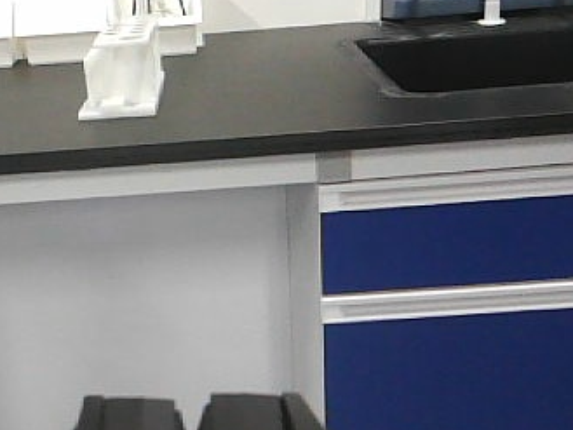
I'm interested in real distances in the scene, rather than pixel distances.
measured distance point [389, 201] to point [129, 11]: 76.8 centimeters
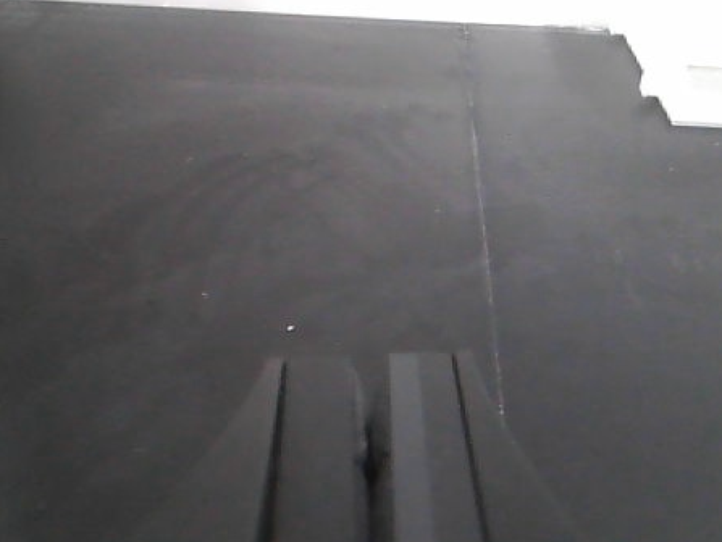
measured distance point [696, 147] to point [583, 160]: 8.4 centimeters
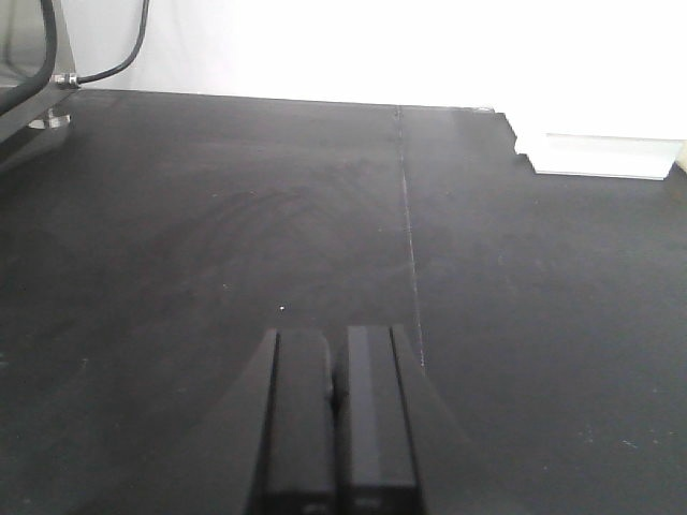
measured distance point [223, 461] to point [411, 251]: 37.0 centimeters
